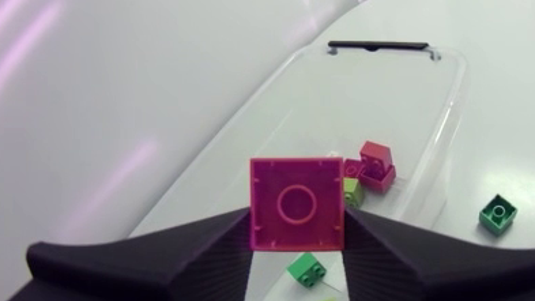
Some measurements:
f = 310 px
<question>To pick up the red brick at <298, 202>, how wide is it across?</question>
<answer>3.2 centimeters</answer>
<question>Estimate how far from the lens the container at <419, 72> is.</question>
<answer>25.5 centimeters</answer>
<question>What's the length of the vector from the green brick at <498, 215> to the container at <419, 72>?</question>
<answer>17.7 centimeters</answer>
